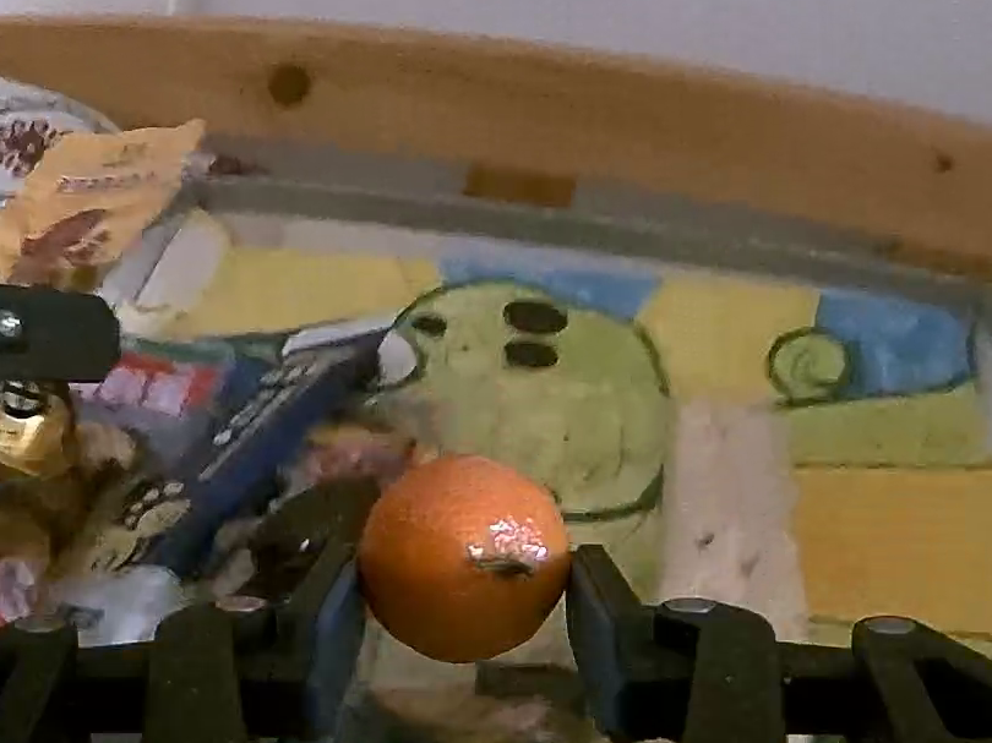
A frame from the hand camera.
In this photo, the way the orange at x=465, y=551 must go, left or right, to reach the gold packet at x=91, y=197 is left.
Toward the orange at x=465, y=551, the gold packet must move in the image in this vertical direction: down.
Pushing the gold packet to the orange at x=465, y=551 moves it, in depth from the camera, closer
